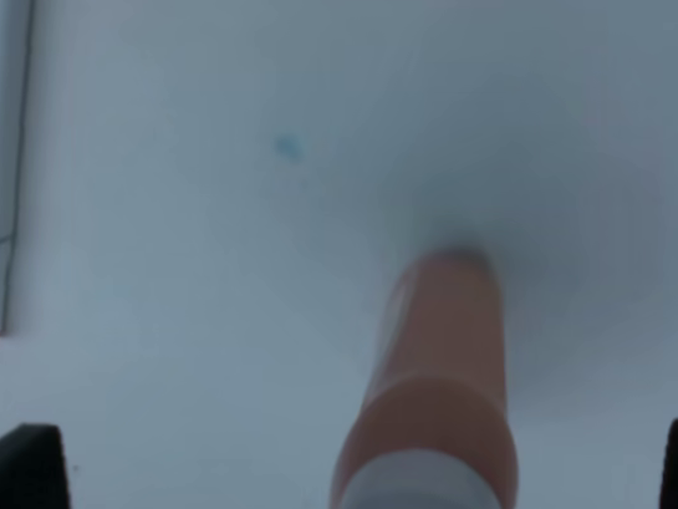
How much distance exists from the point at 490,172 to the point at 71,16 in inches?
4.88

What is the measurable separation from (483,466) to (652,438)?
0.379ft

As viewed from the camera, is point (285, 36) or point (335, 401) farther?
point (335, 401)

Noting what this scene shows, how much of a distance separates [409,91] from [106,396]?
135mm

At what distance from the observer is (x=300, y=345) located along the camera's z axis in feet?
0.741

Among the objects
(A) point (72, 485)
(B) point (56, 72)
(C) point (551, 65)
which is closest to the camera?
(C) point (551, 65)

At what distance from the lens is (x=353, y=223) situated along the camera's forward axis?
0.215m

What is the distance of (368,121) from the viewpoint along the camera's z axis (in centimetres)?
20.7

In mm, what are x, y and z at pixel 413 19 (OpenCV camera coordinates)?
(20, -62, 199)

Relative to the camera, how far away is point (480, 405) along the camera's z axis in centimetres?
13.4

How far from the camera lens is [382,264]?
216 mm

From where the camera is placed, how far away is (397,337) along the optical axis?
0.169 meters

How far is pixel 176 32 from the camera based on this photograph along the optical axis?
209 mm

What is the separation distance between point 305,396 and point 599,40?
0.425 feet

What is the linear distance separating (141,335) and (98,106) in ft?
0.229

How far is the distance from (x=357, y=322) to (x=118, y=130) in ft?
0.292

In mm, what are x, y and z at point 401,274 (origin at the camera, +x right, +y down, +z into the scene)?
(18, 6, 216)

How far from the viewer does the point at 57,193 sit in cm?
22.6

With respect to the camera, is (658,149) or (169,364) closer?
(658,149)

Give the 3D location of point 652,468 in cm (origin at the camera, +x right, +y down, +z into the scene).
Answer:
(9.1, 6.2, 21.8)

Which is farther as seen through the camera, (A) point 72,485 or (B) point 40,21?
(A) point 72,485

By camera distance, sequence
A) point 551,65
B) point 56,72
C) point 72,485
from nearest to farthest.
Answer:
point 551,65, point 56,72, point 72,485

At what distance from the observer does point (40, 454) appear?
11.0 centimetres
